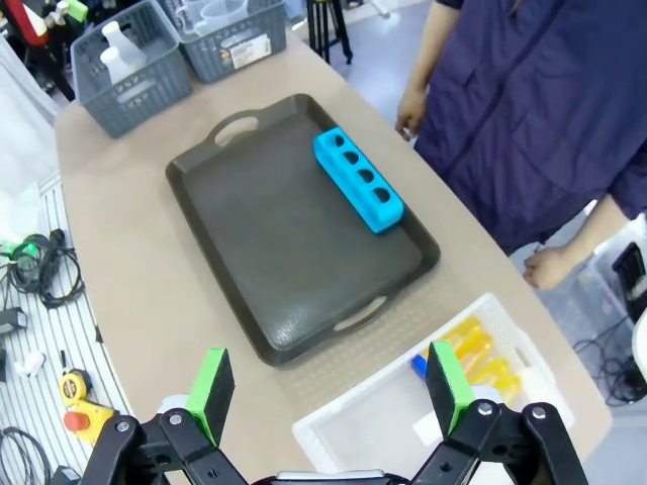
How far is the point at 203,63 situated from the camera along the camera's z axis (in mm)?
626

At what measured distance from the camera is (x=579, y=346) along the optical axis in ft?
4.234

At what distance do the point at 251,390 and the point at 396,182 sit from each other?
0.380m

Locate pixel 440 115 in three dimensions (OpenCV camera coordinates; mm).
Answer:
(206, -238, 603)

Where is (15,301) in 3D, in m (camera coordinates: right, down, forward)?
(-0.757, 0.128, 0.664)

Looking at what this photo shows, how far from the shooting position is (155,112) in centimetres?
66.0

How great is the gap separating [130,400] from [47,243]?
499 mm

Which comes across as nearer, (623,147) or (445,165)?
(623,147)

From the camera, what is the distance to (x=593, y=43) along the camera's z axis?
1.025 ft

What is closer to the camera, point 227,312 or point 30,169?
point 227,312

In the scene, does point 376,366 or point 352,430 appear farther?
point 376,366

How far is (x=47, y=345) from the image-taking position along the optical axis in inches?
24.71

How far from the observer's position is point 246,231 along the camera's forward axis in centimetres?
54.5

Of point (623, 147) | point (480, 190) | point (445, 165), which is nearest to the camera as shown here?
point (623, 147)

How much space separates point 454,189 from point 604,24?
16.27 inches

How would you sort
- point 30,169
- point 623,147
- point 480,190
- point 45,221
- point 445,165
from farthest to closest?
point 30,169, point 45,221, point 445,165, point 480,190, point 623,147

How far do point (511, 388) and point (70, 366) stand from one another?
803 mm

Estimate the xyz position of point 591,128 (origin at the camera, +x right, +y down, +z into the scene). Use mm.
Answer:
(355, -160, 376)

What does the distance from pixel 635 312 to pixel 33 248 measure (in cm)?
209.6

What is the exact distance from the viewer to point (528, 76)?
41.2 centimetres

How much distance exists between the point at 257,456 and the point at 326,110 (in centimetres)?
57.2

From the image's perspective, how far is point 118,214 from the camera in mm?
580

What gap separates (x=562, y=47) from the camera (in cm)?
35.2
